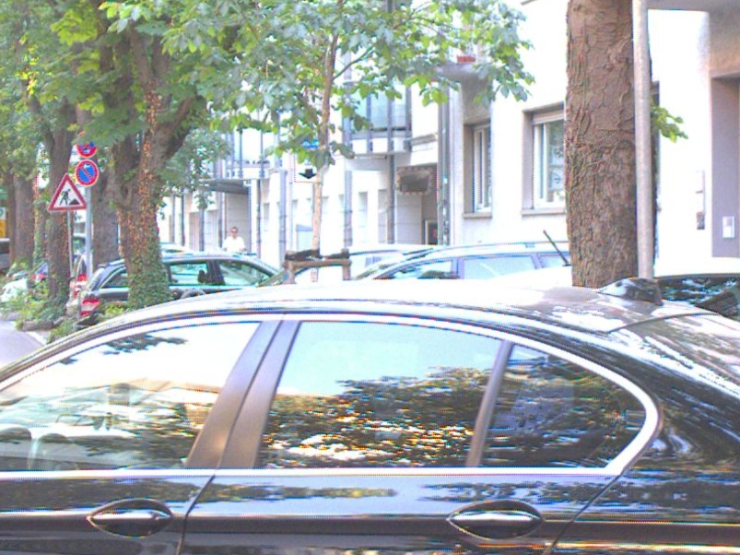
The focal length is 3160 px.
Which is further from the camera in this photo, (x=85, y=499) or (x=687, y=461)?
(x=85, y=499)

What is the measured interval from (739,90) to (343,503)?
28185mm

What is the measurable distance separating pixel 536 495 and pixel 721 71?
29.2 metres

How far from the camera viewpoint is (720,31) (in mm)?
36399

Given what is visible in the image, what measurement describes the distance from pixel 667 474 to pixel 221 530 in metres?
1.13

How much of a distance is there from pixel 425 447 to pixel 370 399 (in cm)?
107

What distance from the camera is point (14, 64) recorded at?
6440cm

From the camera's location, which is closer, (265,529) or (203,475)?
(265,529)

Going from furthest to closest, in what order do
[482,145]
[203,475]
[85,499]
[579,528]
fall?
[482,145] → [203,475] → [85,499] → [579,528]

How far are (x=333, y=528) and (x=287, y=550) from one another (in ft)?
0.41

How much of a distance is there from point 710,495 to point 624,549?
0.24 metres

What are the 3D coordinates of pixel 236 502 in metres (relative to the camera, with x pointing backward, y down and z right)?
(-7.97, 0.57, -0.34)

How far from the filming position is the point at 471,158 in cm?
5252

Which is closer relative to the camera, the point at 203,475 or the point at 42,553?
the point at 42,553

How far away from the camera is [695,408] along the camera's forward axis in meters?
7.60

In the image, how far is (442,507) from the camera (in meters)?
7.71

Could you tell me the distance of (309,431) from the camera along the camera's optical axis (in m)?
7.88

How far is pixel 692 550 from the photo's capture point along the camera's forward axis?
739 cm

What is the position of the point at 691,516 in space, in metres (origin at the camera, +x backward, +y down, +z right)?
(-7.48, 0.56, 0.76)

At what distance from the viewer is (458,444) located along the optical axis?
368 inches

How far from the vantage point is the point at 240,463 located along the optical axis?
7981 mm

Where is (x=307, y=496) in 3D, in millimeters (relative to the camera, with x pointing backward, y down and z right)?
(-7857, 542, -156)

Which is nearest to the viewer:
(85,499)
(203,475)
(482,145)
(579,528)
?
(579,528)
